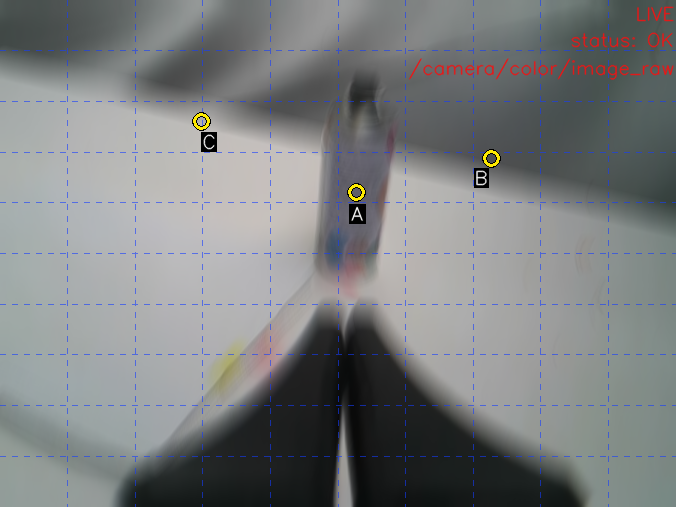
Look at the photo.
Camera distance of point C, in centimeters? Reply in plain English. Along the camera's viewing axis, point C is 75.8 cm out.
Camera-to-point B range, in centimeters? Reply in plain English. From the viewpoint of this photo, point B is 94.2 cm away.
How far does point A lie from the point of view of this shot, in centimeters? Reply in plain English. Point A appears at a camera distance of 42.7 cm.
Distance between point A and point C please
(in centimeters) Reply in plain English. Between point A and point C, the distance is 41.4 cm.
